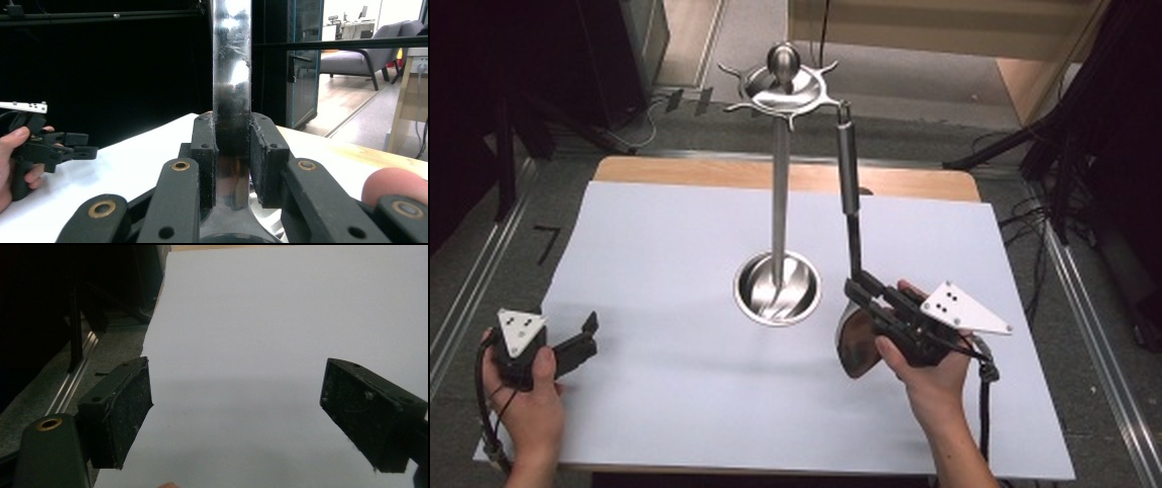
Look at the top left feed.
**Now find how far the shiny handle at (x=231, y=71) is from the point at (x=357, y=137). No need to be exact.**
226 cm

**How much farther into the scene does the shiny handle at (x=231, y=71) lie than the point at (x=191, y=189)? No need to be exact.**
3 cm

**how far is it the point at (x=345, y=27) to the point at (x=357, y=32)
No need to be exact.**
24 cm

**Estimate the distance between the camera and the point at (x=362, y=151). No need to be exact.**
42 cm

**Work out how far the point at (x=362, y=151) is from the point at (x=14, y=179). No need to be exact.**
62 cm

